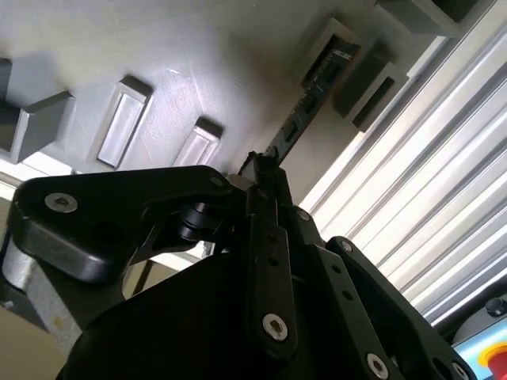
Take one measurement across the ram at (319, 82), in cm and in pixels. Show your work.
Real size ~ 6.0 cm
Endpoints: (275, 148), (346, 42)
Apparent size = sqrt((346 - 275)**2 + (148 - 42)**2) = 128 px
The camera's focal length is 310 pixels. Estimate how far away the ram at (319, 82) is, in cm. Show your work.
Distance = focal length * real size / apparent size = 310 * 6.0 / 128 = 14.5 cm
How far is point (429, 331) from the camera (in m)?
0.086
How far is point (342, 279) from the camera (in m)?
0.087
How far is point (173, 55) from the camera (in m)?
0.172
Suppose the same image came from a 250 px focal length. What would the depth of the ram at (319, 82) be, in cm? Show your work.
Distance = focal length * real size / apparent size = 250 * 6.0 / 128 = 11.7 cm
